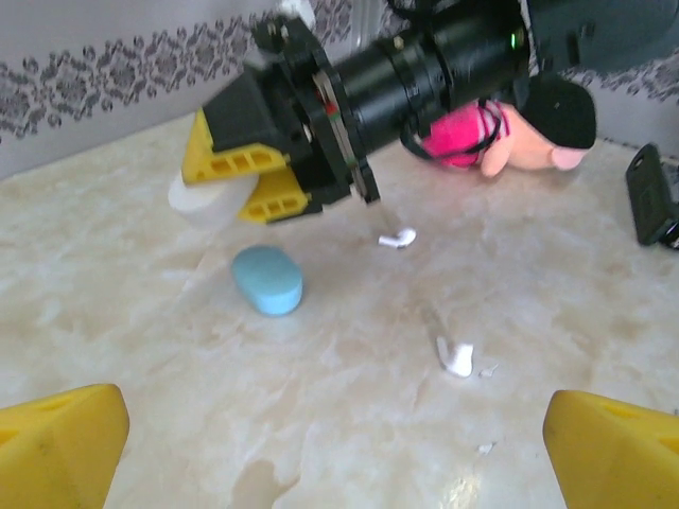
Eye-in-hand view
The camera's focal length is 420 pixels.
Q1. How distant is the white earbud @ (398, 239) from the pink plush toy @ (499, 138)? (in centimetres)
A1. 17.6 centimetres

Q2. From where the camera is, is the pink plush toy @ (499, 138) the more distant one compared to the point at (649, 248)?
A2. yes

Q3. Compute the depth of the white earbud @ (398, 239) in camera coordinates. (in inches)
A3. 14.3 inches

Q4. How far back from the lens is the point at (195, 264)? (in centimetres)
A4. 34.1 centimetres

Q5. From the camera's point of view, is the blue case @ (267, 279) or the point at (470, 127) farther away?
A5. the point at (470, 127)

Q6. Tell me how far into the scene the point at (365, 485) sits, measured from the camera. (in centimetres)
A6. 21.7 centimetres

